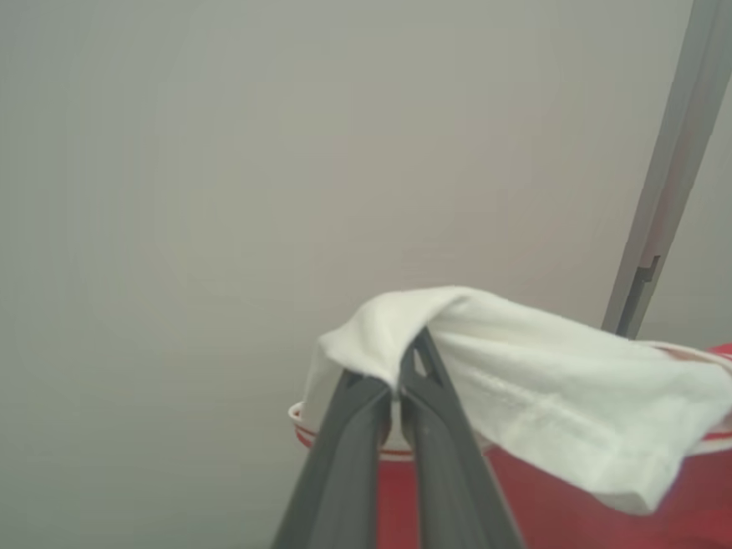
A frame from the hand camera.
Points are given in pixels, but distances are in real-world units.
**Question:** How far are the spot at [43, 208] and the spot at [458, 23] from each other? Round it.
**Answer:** Around 29 cm, point to point.

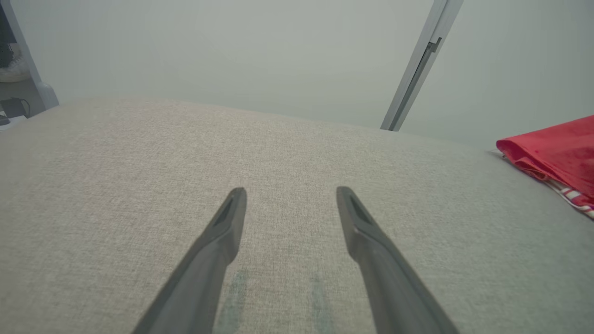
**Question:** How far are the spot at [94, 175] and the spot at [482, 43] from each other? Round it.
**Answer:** Around 79 cm, point to point.

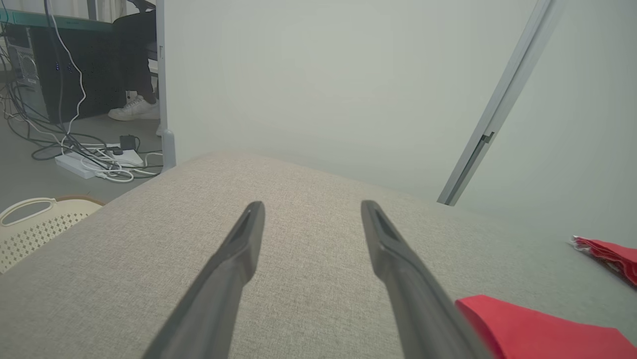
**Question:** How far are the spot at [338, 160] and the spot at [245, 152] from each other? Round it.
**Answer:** Around 32 cm, point to point.

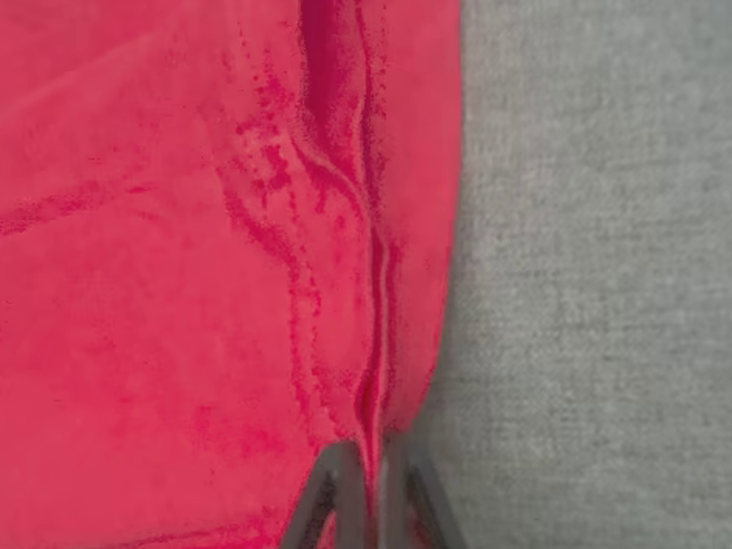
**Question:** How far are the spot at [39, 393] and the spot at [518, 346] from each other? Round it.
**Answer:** Around 10 cm, point to point.

